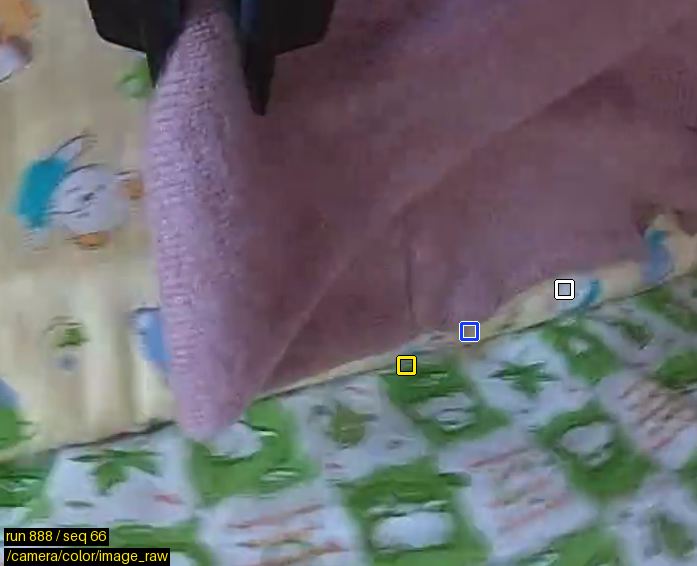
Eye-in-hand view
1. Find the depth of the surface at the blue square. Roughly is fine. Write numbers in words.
twenty-four centimetres
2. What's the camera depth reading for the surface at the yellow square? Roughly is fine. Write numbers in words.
twenty-two centimetres
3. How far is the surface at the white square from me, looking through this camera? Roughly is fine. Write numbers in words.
twenty-five centimetres
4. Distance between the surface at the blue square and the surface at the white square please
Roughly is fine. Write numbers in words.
five centimetres
